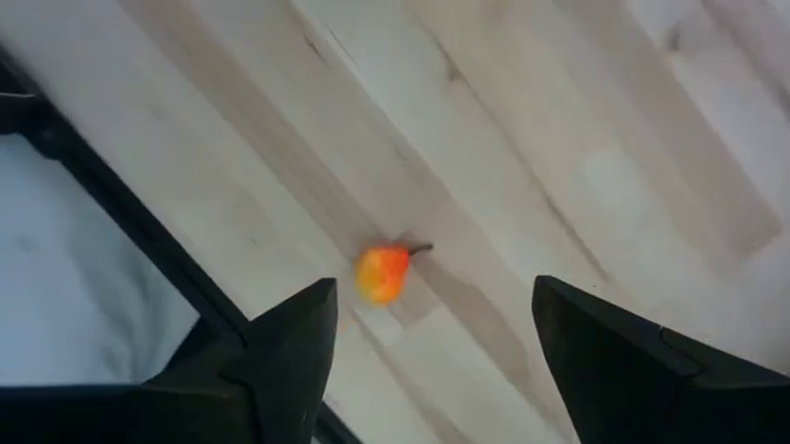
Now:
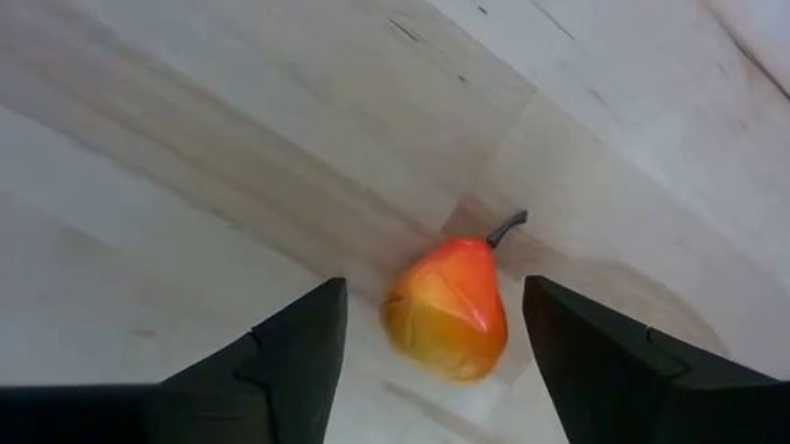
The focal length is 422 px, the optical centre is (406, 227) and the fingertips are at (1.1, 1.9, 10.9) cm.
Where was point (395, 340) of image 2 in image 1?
[354, 275]
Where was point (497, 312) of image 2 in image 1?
[400, 280]
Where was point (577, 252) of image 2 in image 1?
[452, 273]
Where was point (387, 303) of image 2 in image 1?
[355, 261]
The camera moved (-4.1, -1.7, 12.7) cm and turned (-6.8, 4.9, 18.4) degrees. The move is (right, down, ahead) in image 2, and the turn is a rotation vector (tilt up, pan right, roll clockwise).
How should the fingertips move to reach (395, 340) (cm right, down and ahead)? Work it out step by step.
In image 1: (354, 275)
Lens distortion: small
Corrected for the turn = (354, 275) rotated by (6.8, -4.9, -18.4) degrees = (328, 246)
Shift in y = 246 - 340 = -94 px
Pixels from centre = 246 - 227 = 19 px
Depth = (focal length · move down - pixels from centre · move ahead) / shift = (422 · (-1.7) - 19 · 12.7) / (-94) = (-717.4 - 241.3) / (-94) = -958.7 / (-94) = 10.2 cm
Right of the camera = (x - centre x) · depth / focal length = (395 - 406) · 10.2 / 422 = -0.3 cm
Down from the camera = (y - centre y) · depth / focal length = (340 - 227) · 10.2 / 422 = 2.7 cm
From the fingertips = (right, down, depth) - fingertips = (-0.3, 2.7, 10.2) - (1.1, 1.9, 10.9) = (-1.4, 0.8, -0.7) cm
Between the fingers? yes
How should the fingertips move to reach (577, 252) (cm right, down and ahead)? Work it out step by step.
In image 1: (452, 273)
Lens distortion: small
Corrected for the turn = (452, 273) rotated by (6.8, -4.9, -18.4) degrees = (420, 212)
Shift in x = 420 - 577 = -157 px
Pixels from centre = 420 - 406 = 14 px
Depth = (focal length · move right - pixels from centre · move ahead) / shift = (422 · (-4.1) - 14 · 12.7) / (-157) = (-1730.2 - 177.8) / (-157) = -1908 / (-157) = 12.2 cm
Right of the camera = (x - centre x) · depth / focal length = (577 - 406) · 12.2 / 422 = 4.9 cm
Down from the camera = (y - centre y) · depth / focal length = (252 - 227) · 12.2 / 422 = 0.7 cm
From the fingertips = (right, down, depth) - fingertips = (4.9, 0.7, 12.2) - (1.1, 1.9, 10.9) = (3.8, -1.2, 1.3) cm
Between the fingers? no
